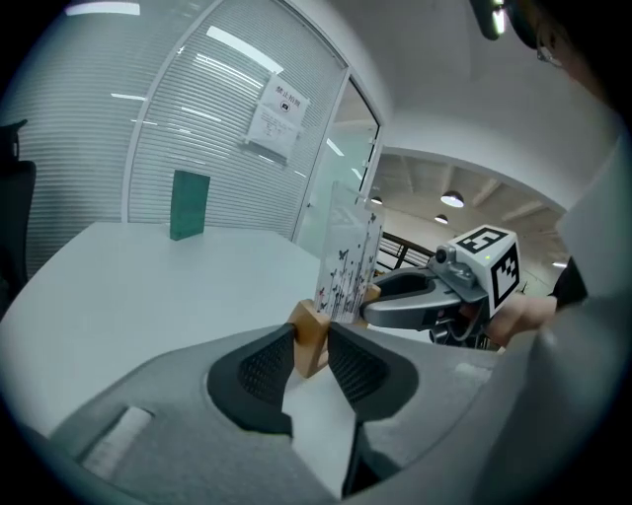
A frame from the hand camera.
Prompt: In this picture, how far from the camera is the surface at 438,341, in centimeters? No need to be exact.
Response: 13 cm

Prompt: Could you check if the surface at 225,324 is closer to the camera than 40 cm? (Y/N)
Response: Y

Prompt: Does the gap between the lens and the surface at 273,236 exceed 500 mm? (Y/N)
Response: Y

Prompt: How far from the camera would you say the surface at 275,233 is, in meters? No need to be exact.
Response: 0.93 m

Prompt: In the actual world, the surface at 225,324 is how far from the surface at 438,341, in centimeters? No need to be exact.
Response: 34 cm

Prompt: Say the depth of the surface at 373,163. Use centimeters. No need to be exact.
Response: 169 cm

